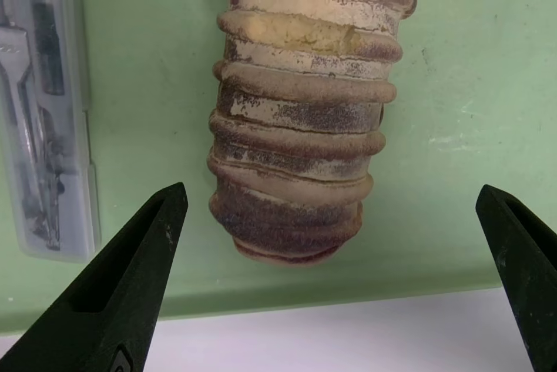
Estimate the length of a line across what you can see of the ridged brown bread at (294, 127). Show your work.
Actual size ≈ 6.6 cm
Edge pixels: (208, 120), (383, 135)
Size in the image = √((383 - 208)² + (135 - 120)²) = 176 px
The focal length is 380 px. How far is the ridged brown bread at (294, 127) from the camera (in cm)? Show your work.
Depth = focal length × actual size / size in the image = 380 × 6.6 / 176 = 14.2 cm
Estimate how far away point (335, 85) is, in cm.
12.3
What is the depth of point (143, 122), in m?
0.174
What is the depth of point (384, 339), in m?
0.225
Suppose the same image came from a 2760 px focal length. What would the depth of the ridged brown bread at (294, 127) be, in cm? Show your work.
Depth = focal length × actual size / size in the image = 2760 × 6.6 / 176 = 103.5 cm
